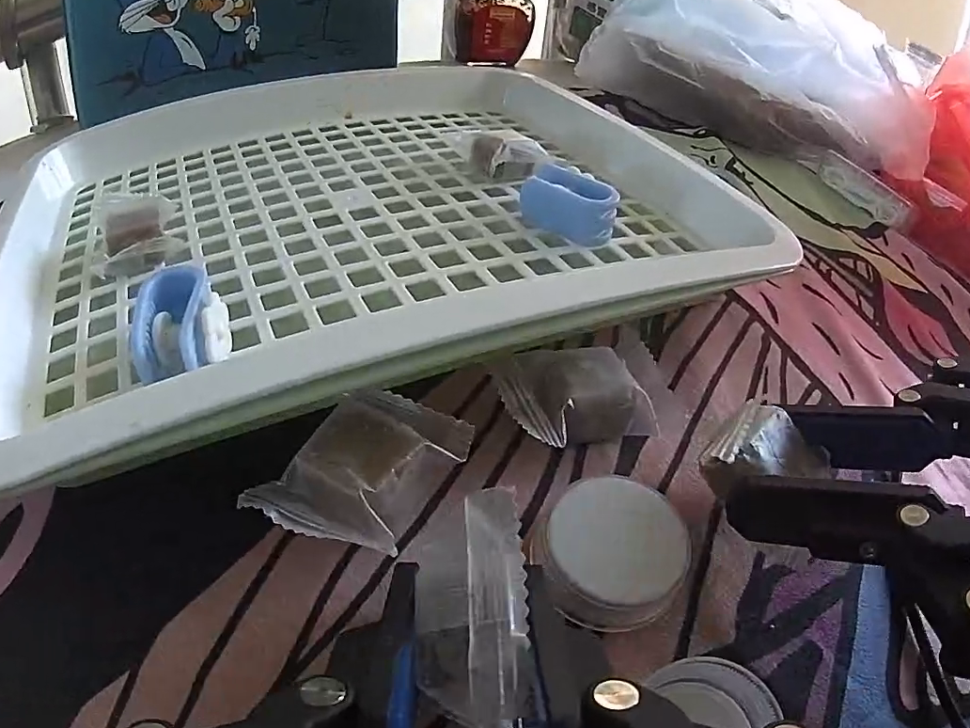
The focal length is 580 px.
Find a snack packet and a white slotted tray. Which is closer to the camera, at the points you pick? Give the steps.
Snack packet: pixel (367, 469), depth ≈ 13.4 cm
White slotted tray: pixel (357, 253), depth ≈ 20.5 cm
Depths: 13.4 < 20.5
Answer: snack packet
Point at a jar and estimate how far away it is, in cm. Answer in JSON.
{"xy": [488, 15], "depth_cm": 43.6}
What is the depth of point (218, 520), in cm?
14.0
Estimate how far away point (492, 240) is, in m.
0.218
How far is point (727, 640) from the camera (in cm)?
12.9
